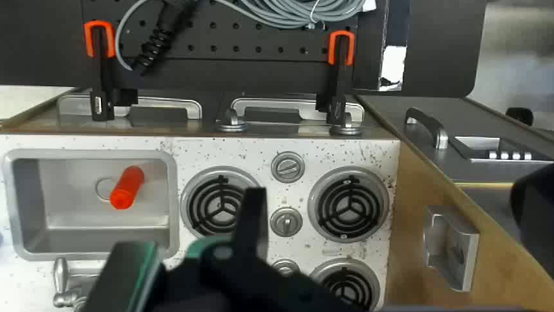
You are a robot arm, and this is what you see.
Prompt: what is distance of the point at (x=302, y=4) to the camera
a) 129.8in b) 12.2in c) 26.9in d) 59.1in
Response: c

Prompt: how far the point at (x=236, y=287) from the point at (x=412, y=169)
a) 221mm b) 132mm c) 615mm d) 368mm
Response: c

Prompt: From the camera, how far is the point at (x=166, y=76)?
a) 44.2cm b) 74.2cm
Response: b

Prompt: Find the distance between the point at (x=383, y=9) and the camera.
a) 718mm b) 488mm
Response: a

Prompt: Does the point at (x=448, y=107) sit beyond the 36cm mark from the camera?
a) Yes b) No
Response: a

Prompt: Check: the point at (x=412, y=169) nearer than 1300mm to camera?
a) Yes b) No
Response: a

